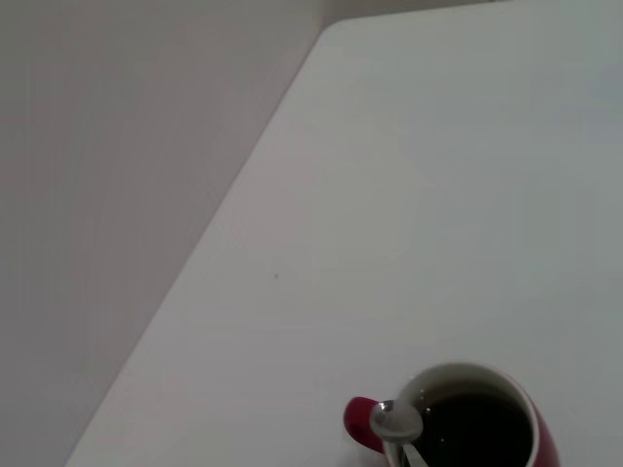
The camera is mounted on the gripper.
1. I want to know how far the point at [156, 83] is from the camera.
52.0 cm or so.
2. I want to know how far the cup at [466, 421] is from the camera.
34.6 cm or so.
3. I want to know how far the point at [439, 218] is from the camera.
50.8 cm or so.
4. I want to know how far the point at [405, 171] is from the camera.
55.8 cm or so.
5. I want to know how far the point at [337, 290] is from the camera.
50.0 cm or so.
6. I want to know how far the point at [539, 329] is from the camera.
41.5 cm or so.
